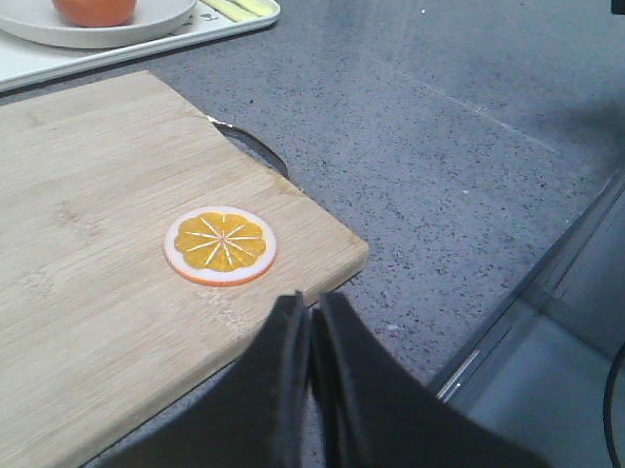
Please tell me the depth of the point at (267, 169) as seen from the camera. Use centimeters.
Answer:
Approximately 33.1cm.
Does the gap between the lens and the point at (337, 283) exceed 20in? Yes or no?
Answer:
no
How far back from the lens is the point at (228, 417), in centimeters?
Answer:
Approximately 7.1cm.
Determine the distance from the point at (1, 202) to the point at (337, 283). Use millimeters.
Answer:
About 186mm apart.
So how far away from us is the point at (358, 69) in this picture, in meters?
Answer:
I'd say 0.486m.
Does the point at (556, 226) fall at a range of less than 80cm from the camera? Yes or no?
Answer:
yes
